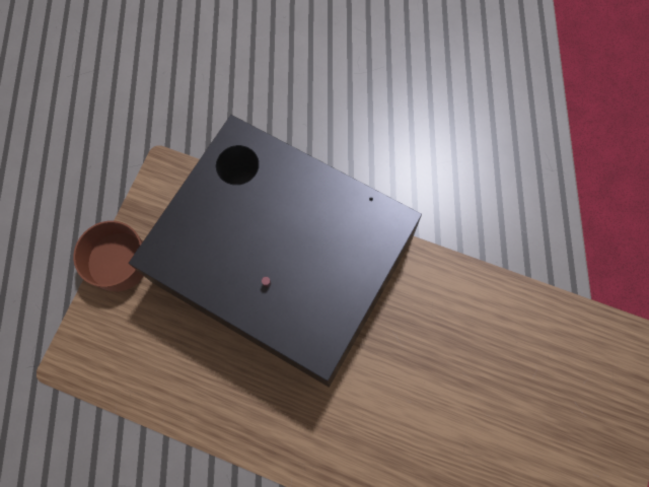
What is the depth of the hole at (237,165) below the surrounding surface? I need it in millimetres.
49 mm.
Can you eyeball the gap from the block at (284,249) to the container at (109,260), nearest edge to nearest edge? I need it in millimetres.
9 mm.
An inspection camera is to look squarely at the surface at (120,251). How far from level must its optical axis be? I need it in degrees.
90 degrees.
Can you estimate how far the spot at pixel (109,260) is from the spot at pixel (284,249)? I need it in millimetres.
200 mm.
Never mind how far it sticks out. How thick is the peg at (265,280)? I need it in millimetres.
7 mm.
